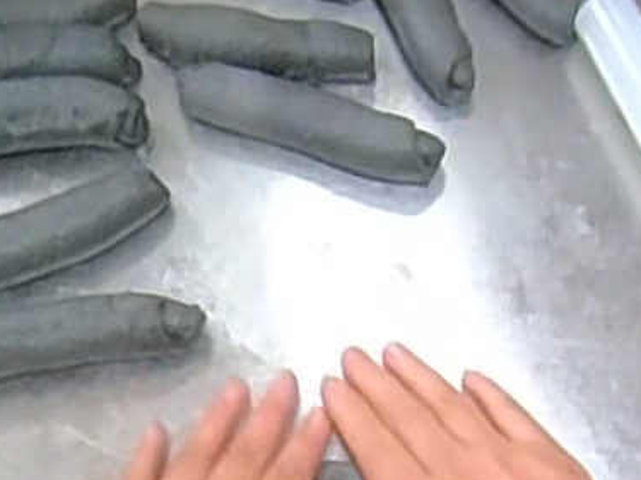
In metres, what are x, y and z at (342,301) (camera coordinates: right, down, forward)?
(0.010, 0.028, 0.486)

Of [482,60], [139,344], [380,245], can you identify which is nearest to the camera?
[139,344]

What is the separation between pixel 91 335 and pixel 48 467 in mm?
59

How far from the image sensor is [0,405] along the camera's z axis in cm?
46.6

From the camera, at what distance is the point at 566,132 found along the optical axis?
52.9cm

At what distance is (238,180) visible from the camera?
51.9 centimetres

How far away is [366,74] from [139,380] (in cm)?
18.8

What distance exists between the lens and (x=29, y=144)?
0.513 metres

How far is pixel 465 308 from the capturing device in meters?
0.481

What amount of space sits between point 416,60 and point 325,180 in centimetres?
7.7

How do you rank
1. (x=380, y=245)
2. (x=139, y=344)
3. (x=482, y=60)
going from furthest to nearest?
1. (x=482, y=60)
2. (x=380, y=245)
3. (x=139, y=344)

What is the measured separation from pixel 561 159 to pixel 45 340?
25.7cm

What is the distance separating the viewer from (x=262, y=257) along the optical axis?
19.65 inches

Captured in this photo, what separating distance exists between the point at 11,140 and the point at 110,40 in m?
0.074

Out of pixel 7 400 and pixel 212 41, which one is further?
pixel 212 41

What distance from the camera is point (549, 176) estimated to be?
0.516 meters

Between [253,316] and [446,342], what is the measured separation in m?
0.088

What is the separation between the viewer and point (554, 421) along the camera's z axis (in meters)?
0.446

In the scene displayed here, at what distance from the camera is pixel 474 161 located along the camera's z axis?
0.522 meters

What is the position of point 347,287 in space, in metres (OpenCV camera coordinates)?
(0.013, 0.022, 0.490)

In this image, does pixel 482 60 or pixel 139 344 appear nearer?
pixel 139 344

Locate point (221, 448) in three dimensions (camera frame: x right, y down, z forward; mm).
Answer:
(-40, 85, 431)

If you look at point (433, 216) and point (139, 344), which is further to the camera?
point (433, 216)
